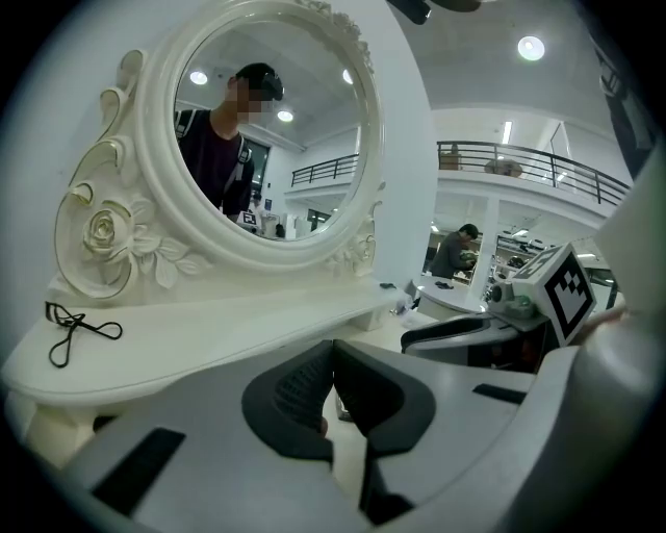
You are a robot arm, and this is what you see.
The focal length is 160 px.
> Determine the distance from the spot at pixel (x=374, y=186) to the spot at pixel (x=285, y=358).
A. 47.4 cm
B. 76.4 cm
A
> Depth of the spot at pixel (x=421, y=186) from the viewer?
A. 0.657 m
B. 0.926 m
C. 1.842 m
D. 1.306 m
B
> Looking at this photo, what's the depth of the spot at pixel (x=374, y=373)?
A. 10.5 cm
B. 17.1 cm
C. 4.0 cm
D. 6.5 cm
D
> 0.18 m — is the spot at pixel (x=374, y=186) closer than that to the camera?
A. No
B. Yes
A
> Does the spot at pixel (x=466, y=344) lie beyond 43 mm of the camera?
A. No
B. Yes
B
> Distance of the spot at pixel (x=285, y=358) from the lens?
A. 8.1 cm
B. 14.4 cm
A
